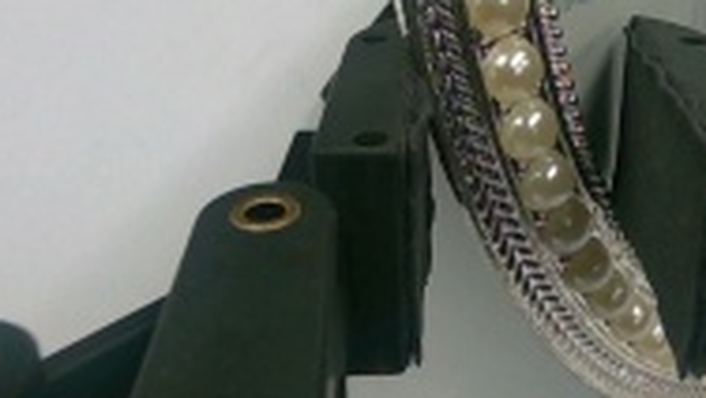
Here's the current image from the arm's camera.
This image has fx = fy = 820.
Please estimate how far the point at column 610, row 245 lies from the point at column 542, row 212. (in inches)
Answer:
roughly 0.4 in
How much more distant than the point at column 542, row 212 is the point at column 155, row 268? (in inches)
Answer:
I'd say 3.6 in.
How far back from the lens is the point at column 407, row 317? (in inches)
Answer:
3.3 in from the camera.
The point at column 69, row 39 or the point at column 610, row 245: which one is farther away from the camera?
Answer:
Farther: the point at column 69, row 39
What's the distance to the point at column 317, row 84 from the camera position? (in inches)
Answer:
Maybe 8.5 in.
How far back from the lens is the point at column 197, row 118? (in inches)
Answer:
8.3 in.
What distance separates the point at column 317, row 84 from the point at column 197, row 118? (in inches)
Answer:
Roughly 1.2 in.
